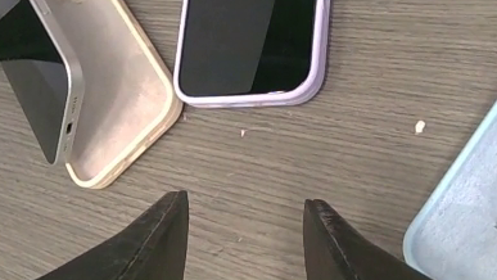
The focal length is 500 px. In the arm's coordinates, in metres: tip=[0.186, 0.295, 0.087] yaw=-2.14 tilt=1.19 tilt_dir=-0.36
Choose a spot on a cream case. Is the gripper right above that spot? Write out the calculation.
Cream case: pixel (120, 96)
Where the gripper would land: (323, 235)
Offset right in the image ≈ -0.112 m
Offset up in the image ≈ 0.079 m
Image right, in the arm's axes = (cos(yaw), sin(yaw)) = (cos(-2.14), sin(-2.14)) = (-0.539, -0.842)
Image up, in the arm's axes = (-sin(yaw), cos(yaw)) = (0.842, -0.539)
Move = offset right * image right + offset up * image up = -0.112 * (-0.539, -0.842) + 0.079 * (0.842, -0.539) = (0.127, 0.052) m
New position = tip + move = (0.186, 0.295) + (0.127, 0.052) = (0.313, 0.347) m
Length of the move = sqrt(0.127^2 + 0.052^2) = 0.137 m
Lined up (within 0.02 m)? 0.137 >= 0.02, so no
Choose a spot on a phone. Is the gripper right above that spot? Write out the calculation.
Phone: pixel (34, 55)
Where the gripper would land: (323, 235)
Offset right in the image ≈ -0.123 m
Offset up in the image ≈ 0.084 m
Image right, in the arm's axes = (cos(yaw), sin(yaw)) = (cos(-2.14), sin(-2.14)) = (-0.539, -0.842)
Image up, in the arm's axes = (-sin(yaw), cos(yaw)) = (0.842, -0.539)
Move = offset right * image right + offset up * image up = -0.123 * (-0.539, -0.842) + 0.084 * (0.842, -0.539) = (0.137, 0.058) m
New position = tip + move = (0.186, 0.295) + (0.137, 0.058) = (0.323, 0.353) m
Length of the move = sqrt(0.137^2 + 0.058^2) = 0.149 m
Lined up (within 0.02 m)? 0.149 >= 0.02, so no
